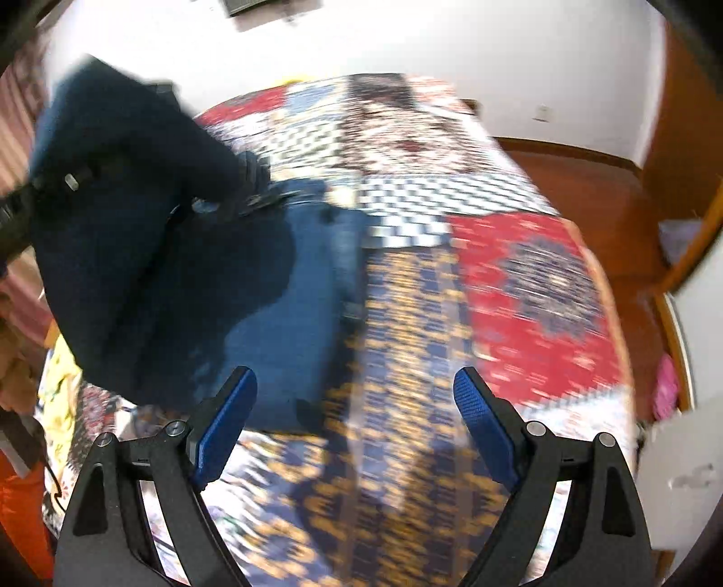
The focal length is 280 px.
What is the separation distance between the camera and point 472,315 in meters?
0.203

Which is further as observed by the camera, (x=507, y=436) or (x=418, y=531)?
(x=418, y=531)

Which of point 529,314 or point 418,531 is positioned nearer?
point 418,531

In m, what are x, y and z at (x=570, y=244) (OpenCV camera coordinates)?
(0.232, -0.059, 0.225)

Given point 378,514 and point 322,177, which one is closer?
point 378,514

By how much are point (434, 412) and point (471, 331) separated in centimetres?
6.7

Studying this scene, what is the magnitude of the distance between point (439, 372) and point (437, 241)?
0.433ft

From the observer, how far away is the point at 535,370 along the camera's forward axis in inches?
6.41

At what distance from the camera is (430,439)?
0.518 feet

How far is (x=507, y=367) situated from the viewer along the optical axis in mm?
170

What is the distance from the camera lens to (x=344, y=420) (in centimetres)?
17.4

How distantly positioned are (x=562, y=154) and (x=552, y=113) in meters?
0.282

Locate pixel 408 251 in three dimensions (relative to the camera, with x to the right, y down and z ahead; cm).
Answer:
(5.3, -4.6, 25.6)

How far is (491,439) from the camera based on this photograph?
0.073m

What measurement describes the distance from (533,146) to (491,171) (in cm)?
138.2

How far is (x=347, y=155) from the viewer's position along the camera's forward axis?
38.2 centimetres

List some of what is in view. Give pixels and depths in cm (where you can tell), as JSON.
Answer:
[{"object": "patchwork bedspread", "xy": [406, 342], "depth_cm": 20.3}, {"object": "wooden floor", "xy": [587, 180]}]

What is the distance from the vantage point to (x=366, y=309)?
22.3 cm
